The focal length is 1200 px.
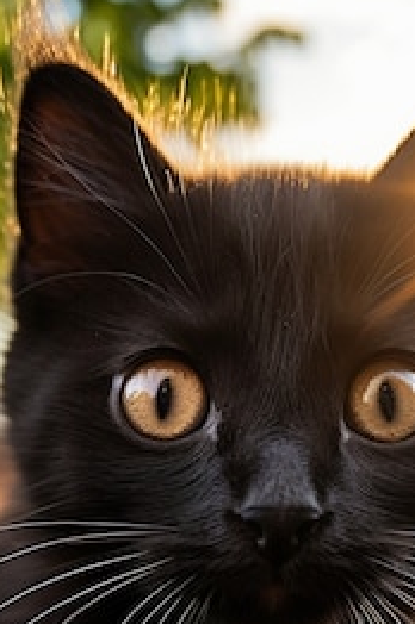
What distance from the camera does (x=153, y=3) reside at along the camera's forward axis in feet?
17.3

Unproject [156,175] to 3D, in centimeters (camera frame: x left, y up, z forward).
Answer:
(7, 19, 174)

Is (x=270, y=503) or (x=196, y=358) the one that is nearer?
(x=270, y=503)

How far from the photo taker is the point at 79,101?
1791 millimetres

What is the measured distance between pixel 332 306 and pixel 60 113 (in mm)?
537

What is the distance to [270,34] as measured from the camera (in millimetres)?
5860

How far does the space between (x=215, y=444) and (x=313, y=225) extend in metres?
0.36

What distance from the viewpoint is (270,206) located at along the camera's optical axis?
170 centimetres

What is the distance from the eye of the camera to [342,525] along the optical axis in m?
1.38

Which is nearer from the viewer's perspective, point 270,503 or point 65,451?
point 270,503

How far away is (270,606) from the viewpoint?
4.60 ft

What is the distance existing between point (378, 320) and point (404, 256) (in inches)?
5.3

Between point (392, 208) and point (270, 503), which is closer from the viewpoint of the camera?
point (270, 503)

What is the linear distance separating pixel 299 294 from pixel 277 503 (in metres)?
0.34

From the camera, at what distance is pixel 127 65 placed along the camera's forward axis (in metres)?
5.03

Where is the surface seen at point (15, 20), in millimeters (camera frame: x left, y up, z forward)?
(294, 444, 1934)

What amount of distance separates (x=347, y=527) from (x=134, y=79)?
370 centimetres

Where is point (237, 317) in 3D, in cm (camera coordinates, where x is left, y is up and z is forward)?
(-4, -1, 153)

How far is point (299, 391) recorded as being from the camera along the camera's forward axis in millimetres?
1471

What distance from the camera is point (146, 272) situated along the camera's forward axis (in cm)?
167

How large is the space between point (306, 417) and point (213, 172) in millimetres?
666
